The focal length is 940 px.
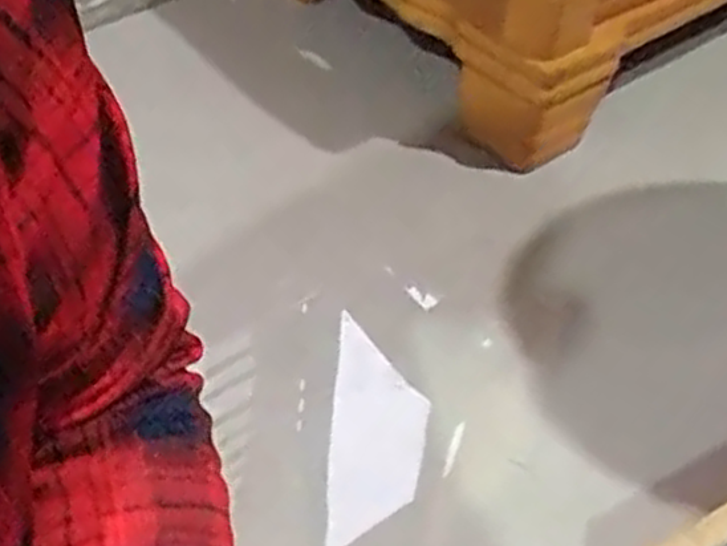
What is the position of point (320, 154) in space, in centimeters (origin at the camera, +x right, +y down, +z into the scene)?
(-7.1, -18.2, 145.3)

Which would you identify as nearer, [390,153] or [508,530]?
[508,530]

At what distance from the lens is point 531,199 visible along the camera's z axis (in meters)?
1.47

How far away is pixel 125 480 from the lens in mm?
311

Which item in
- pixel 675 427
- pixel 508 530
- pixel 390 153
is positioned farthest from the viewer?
pixel 390 153

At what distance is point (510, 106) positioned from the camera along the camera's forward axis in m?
1.46

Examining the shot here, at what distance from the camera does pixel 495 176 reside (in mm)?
1494

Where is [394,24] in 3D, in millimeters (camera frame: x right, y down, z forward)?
(47, -424, 1640)

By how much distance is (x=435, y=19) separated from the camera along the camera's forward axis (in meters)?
1.46

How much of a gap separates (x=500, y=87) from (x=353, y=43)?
37.8 centimetres

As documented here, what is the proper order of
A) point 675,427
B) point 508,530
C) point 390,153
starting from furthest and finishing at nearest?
point 390,153
point 675,427
point 508,530

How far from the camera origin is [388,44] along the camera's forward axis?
1.67 meters

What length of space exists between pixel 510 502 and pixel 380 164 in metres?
0.55

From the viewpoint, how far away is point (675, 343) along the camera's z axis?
1.30 m

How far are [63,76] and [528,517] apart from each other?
1.01m

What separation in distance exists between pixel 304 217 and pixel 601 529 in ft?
2.13

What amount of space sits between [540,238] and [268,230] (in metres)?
0.41

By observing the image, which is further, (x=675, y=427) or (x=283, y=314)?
(x=283, y=314)

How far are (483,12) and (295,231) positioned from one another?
424 millimetres

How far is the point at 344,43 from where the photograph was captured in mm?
1751

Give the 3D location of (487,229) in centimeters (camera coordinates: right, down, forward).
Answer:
(17.6, -6.4, 142.1)

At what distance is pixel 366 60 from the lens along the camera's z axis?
1.72 m
